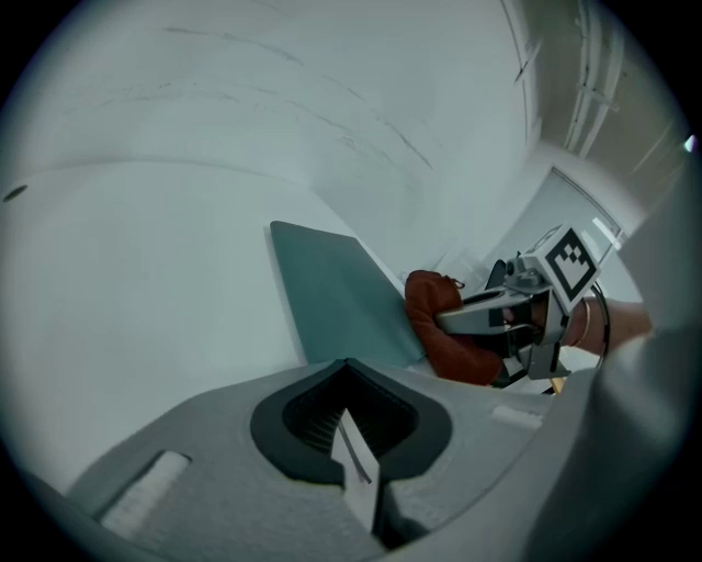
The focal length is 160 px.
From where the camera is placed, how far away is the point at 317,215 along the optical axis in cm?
33.1

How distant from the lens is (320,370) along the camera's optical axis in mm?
85

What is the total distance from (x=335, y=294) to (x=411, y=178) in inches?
29.43

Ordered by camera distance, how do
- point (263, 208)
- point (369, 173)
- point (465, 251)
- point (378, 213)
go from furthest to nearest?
point (465, 251) → point (378, 213) → point (369, 173) → point (263, 208)

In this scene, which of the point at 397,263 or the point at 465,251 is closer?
the point at 397,263

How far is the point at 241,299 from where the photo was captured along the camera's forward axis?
12.2 centimetres

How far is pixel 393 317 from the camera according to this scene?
188 millimetres

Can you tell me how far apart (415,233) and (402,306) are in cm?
94.3

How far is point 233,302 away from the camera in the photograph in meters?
0.116

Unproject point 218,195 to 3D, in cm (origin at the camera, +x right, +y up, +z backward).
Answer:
(-21.3, 13.4, -20.8)

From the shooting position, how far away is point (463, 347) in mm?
165

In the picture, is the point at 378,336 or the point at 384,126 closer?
the point at 378,336

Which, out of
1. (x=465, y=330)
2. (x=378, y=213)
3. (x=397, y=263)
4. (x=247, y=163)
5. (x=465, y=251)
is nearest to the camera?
(x=465, y=330)

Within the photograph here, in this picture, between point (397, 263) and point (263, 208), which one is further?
point (397, 263)

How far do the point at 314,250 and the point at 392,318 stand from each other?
0.126m

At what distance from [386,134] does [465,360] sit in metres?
0.666

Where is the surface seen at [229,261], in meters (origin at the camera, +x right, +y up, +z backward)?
(-0.119, 0.017, -0.140)

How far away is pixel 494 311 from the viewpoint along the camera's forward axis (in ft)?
0.430

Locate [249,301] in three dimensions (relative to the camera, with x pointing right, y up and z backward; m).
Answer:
(-0.085, -0.019, -0.125)

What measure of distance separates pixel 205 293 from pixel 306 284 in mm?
89

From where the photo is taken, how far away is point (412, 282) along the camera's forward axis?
204 millimetres

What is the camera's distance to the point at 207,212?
0.169 meters

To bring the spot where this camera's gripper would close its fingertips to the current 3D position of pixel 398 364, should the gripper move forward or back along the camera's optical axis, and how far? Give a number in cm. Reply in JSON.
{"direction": "forward", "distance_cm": 3.3}

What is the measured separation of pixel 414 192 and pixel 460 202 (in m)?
0.591

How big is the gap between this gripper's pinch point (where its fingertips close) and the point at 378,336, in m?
0.046

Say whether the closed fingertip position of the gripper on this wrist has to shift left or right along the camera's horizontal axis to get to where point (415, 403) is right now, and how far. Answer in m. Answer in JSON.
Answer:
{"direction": "right", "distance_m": 0.018}

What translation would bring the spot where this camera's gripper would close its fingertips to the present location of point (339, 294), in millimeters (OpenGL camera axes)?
(-20, 37, -62)
